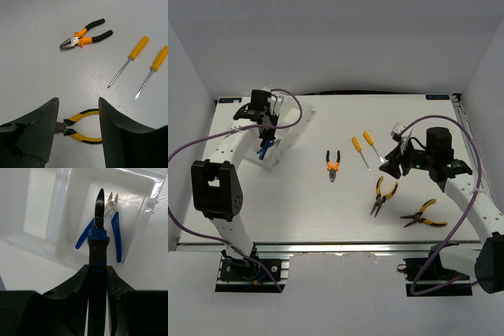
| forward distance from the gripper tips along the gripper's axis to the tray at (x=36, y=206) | 16 centimetres |
